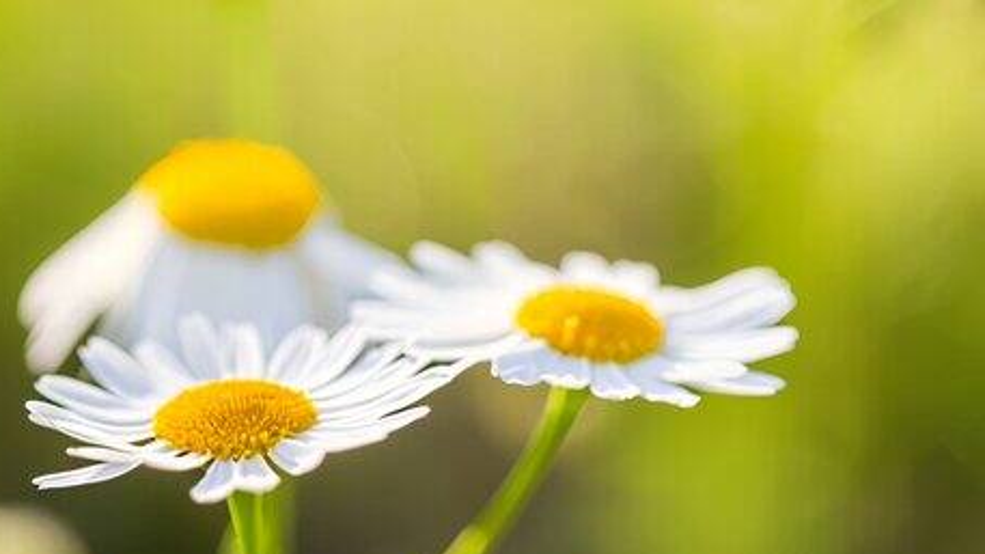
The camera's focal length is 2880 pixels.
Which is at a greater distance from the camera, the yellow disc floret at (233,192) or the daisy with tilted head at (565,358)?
The yellow disc floret lies farther out.
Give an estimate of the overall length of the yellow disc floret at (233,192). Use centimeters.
I make the yellow disc floret at (233,192) about 1.1 centimeters.
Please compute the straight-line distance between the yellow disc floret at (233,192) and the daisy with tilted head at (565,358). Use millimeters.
About 41 millimeters, straight-line.
